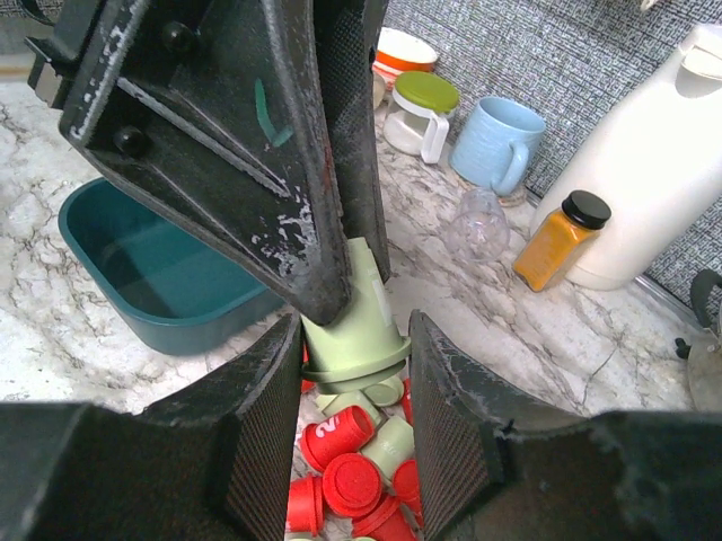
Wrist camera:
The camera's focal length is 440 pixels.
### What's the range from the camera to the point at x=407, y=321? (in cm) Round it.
About 41 cm.

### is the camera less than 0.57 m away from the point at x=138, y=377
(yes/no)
Yes.

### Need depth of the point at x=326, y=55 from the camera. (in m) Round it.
About 0.14 m.

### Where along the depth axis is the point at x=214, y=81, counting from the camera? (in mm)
About 113 mm.

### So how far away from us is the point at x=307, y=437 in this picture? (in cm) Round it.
About 29 cm.

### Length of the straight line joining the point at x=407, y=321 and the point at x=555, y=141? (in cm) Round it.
About 37 cm.

